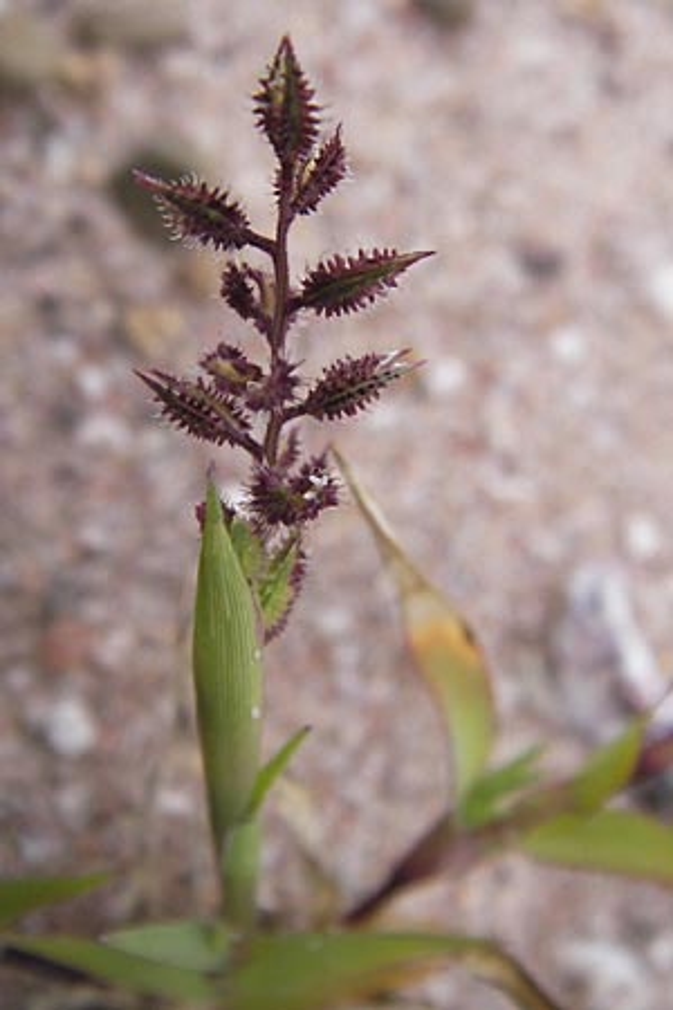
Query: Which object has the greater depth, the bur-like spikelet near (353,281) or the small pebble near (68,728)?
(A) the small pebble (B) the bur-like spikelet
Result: (A) the small pebble
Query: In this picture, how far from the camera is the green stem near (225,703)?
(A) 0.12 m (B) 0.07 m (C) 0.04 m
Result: (B) 0.07 m
